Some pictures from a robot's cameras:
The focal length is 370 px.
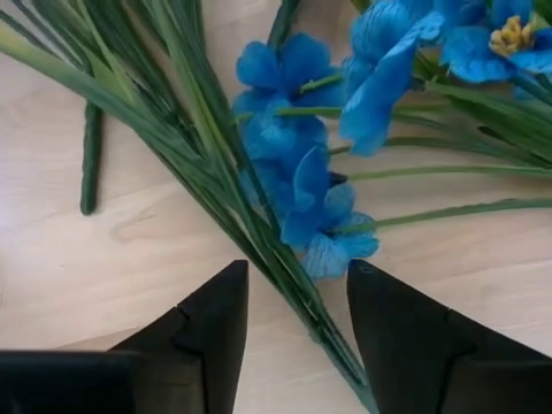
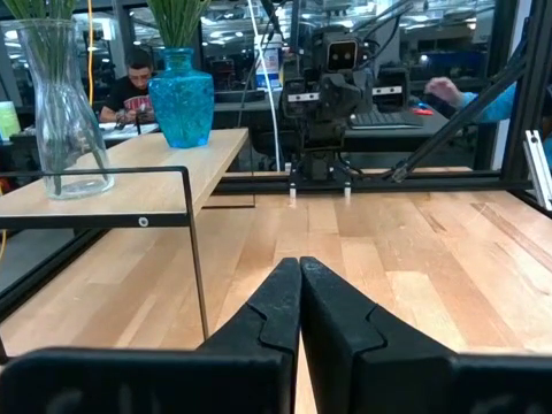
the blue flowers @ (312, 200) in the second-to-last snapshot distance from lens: 0.103 metres
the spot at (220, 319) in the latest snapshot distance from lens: 0.390 metres
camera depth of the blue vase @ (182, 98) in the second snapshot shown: 0.475 metres
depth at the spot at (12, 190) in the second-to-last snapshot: 0.131 metres
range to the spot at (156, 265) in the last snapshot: 0.503 metres
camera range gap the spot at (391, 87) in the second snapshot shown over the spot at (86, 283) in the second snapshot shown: 0.114 metres
